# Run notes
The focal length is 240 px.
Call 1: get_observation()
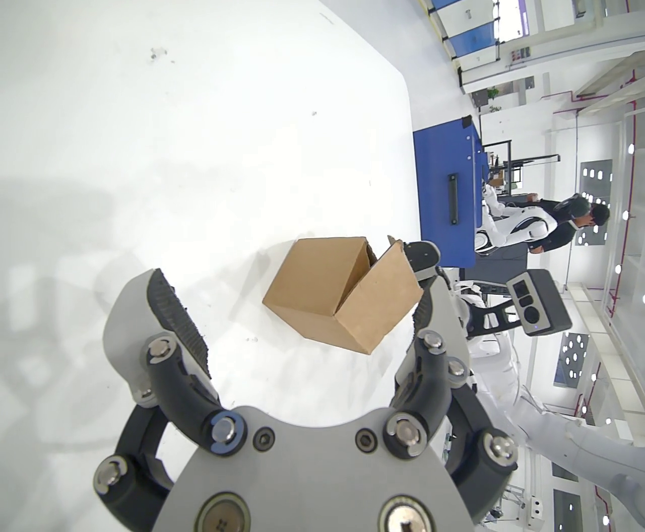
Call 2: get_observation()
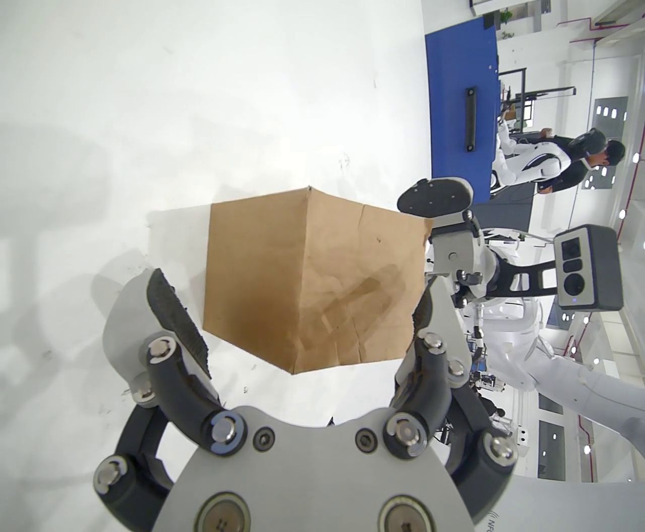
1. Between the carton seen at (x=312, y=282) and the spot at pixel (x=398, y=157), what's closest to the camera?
the carton seen at (x=312, y=282)
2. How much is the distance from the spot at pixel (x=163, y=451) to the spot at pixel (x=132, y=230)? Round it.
13 centimeters
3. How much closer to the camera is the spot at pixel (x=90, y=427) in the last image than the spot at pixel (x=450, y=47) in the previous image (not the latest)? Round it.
387 centimeters
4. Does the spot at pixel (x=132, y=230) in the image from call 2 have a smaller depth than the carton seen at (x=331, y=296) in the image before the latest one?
yep
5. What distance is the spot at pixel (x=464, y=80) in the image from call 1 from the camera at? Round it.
460 centimeters
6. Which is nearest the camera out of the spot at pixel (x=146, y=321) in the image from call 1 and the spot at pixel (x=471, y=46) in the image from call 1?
the spot at pixel (x=146, y=321) in the image from call 1
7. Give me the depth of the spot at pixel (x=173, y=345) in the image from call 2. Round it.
8 centimeters
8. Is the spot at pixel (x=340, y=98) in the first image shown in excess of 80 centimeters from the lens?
nope
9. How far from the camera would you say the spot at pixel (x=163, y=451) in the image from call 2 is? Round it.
14 centimeters
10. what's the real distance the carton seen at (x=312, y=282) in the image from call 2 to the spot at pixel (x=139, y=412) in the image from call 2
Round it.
7 centimeters
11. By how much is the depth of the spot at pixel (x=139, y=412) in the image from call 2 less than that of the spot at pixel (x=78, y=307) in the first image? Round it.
5 centimeters
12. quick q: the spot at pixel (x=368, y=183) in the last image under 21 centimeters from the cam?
nope
